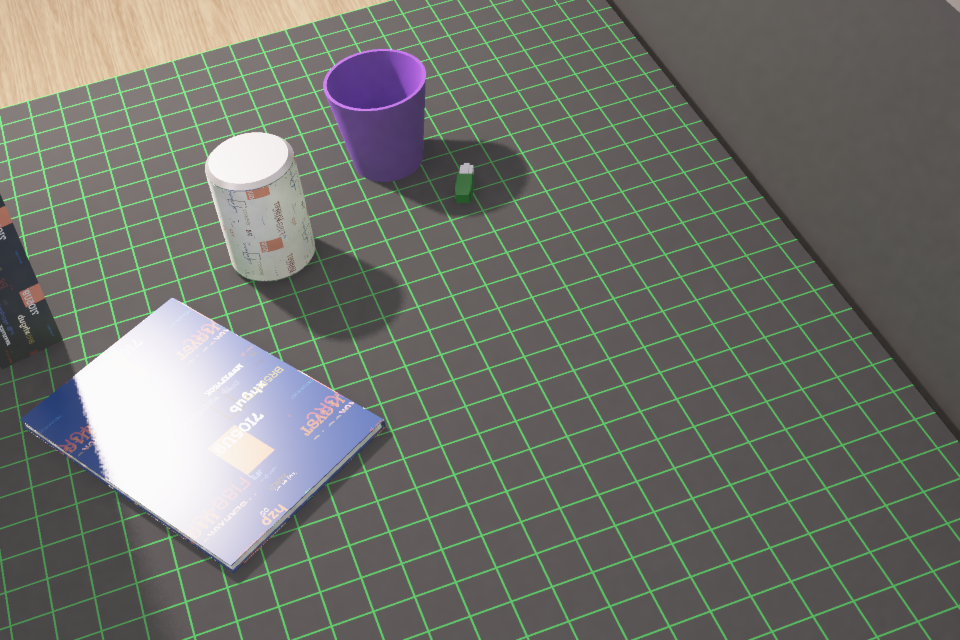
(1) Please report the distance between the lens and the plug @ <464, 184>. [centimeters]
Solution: 128.9
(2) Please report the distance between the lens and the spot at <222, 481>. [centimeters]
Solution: 107.7
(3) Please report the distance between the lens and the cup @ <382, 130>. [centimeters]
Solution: 126.7
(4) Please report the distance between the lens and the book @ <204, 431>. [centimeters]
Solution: 111.4
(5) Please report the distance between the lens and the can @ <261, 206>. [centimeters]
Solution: 117.7
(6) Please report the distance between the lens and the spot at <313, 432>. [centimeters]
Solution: 110.3
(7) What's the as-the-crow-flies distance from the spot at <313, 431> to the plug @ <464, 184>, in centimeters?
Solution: 30.0
